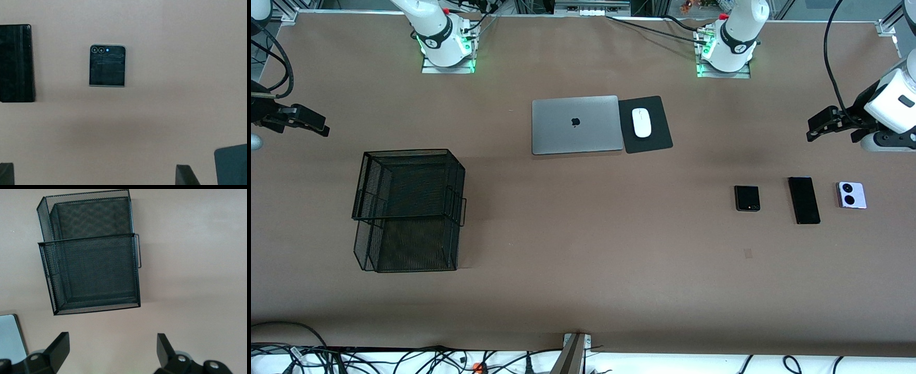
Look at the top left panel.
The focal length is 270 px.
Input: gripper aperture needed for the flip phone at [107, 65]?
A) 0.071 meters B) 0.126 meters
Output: A) 0.071 meters
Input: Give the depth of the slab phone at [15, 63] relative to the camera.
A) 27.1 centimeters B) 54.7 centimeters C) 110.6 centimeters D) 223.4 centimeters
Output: B) 54.7 centimeters
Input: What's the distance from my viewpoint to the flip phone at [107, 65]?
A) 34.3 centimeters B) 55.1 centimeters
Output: B) 55.1 centimeters
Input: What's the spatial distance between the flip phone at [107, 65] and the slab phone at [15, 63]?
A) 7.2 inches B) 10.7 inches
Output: A) 7.2 inches
